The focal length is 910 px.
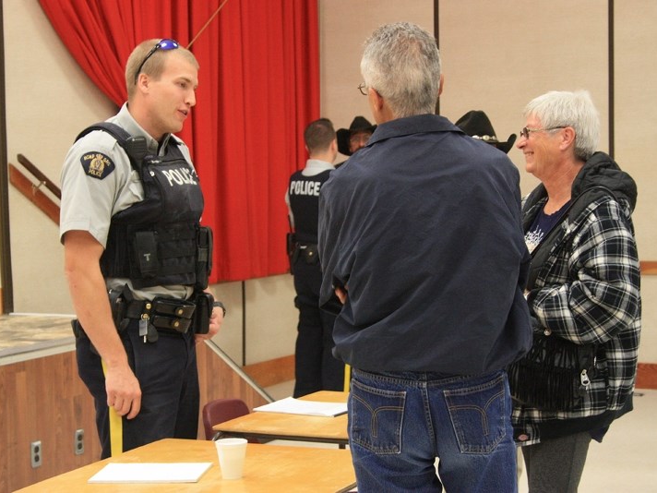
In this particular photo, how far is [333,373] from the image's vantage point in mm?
5219

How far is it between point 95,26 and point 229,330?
7.93ft

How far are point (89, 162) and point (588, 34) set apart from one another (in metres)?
5.30

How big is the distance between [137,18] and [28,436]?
9.10ft

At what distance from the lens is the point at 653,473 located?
458 cm

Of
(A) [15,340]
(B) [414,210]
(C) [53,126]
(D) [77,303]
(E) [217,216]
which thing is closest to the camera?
(B) [414,210]

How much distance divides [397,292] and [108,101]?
4115 millimetres

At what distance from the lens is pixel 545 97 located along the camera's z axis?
2533 millimetres

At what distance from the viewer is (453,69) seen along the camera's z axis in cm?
735

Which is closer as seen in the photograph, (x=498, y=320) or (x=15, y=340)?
(x=498, y=320)

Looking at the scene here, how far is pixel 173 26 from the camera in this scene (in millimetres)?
5839

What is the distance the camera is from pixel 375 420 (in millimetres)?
1617

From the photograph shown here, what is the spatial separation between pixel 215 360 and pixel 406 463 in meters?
3.22

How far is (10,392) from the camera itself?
11.6 feet

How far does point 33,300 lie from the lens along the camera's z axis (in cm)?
483

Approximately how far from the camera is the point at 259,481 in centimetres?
203

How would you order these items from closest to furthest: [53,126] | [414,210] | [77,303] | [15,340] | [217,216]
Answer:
1. [414,210]
2. [77,303]
3. [15,340]
4. [53,126]
5. [217,216]

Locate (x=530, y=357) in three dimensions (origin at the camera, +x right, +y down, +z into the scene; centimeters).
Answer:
(52, 29, 233)

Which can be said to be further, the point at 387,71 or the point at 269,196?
the point at 269,196

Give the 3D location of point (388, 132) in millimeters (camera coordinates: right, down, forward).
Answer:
(109, -206, 1644)

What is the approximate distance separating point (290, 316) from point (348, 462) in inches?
200

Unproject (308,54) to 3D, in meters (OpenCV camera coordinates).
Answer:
(-0.16, -1.58, 7.49)

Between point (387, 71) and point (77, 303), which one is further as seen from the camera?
point (77, 303)
